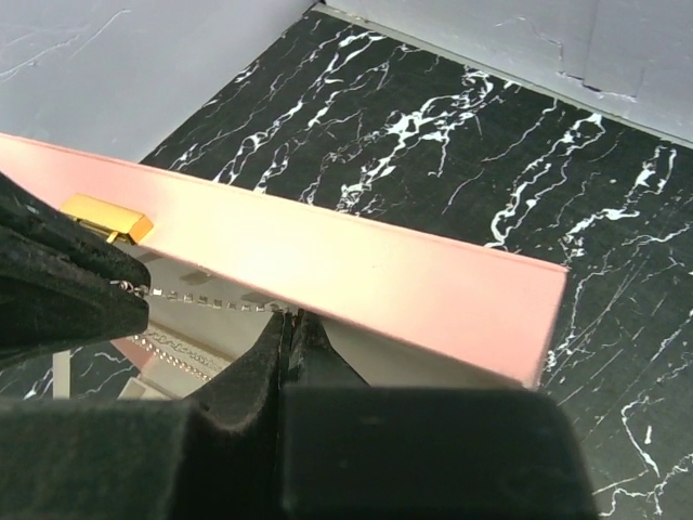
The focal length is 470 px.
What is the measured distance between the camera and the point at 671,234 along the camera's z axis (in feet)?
1.093

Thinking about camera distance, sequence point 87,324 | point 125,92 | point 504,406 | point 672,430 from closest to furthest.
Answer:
point 504,406
point 87,324
point 672,430
point 125,92

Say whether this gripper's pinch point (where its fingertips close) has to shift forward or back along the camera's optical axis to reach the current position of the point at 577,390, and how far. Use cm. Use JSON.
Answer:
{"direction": "forward", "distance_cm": 15.2}

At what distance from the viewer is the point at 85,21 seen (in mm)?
479

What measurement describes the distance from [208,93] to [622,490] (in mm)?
557

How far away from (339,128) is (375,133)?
1.60 inches

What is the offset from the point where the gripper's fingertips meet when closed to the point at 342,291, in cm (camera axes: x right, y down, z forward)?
(1.6, -1.2, -4.8)

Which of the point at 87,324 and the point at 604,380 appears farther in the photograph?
the point at 604,380

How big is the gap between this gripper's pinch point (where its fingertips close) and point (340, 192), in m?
0.296

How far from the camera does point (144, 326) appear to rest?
12.4 centimetres

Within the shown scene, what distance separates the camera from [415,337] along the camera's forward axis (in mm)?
91

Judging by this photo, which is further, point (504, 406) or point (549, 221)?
point (549, 221)

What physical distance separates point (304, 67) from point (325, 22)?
0.079m

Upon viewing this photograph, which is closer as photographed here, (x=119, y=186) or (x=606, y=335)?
(x=119, y=186)

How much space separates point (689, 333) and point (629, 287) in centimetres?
4.2

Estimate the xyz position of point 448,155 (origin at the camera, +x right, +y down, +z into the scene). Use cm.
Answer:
(8.9, -9.2, 41.9)

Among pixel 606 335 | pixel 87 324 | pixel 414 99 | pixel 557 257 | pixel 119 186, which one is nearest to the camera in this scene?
pixel 87 324

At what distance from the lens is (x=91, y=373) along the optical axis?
41.0 cm

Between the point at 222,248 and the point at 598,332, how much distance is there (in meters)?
0.284

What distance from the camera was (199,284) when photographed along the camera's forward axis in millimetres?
130

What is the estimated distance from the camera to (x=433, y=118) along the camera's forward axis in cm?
44.6

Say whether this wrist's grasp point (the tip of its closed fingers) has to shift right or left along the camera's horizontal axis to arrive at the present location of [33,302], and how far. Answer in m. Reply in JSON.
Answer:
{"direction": "left", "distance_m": 0.052}

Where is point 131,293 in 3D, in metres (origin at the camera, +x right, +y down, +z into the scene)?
(-0.055, 0.008, 0.117)

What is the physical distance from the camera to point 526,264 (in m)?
0.097

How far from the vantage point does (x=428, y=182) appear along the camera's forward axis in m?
0.411

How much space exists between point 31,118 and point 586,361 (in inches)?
22.64

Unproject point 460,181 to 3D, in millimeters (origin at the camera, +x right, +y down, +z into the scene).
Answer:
(96, -66, 403)
